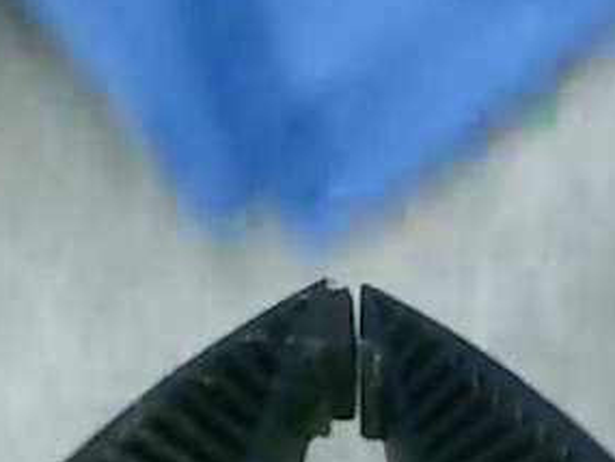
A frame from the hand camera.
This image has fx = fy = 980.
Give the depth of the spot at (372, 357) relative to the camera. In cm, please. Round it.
12cm
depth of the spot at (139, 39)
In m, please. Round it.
0.19m
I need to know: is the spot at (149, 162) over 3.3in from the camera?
yes
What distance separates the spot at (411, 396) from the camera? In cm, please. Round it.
12cm
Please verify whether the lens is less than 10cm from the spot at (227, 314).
no
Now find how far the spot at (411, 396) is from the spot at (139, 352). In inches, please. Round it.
5in
